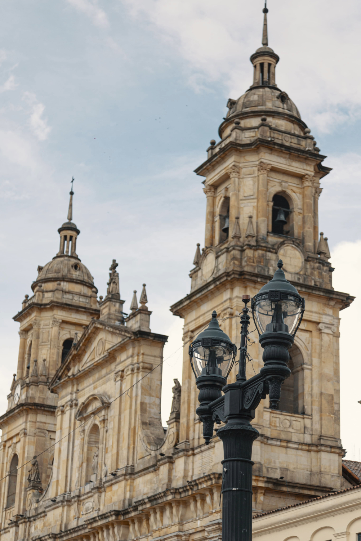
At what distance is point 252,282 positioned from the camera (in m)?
34.2

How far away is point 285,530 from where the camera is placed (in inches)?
1089

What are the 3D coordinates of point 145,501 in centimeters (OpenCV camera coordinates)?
(-128, 845, 3500)

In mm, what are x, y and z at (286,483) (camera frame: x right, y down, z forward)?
(3473, 6952, 31343)

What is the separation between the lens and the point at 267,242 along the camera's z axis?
35449 mm

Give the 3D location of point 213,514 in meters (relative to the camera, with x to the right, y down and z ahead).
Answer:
(1.08, 7.92, 31.11)

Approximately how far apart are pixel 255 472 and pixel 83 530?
487 inches

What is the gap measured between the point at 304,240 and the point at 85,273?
75.4ft

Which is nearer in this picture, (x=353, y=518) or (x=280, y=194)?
(x=353, y=518)

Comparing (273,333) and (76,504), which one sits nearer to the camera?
(273,333)

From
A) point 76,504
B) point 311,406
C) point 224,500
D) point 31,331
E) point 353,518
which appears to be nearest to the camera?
point 224,500

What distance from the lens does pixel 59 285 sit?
55.3 metres

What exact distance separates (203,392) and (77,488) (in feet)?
105

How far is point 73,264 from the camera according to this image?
185 ft

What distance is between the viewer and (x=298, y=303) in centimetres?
1168

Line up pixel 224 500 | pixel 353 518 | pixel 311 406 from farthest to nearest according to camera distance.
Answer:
pixel 311 406 > pixel 353 518 > pixel 224 500

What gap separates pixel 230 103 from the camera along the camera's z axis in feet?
130

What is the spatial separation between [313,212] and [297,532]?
13931mm

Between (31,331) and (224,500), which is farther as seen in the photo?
(31,331)

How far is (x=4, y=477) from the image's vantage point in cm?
5464

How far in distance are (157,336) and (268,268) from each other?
24.1 feet

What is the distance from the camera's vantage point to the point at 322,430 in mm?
33395

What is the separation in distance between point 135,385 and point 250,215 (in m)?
9.08
